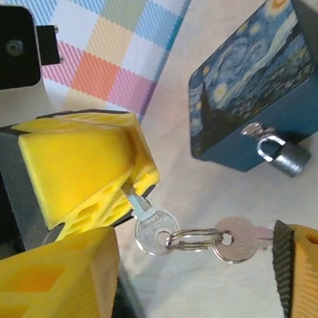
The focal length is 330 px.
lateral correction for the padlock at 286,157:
right
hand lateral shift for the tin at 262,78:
right: 6 centimetres
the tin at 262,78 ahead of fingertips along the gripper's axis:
23 centimetres
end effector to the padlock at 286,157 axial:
20 centimetres
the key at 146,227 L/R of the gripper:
left
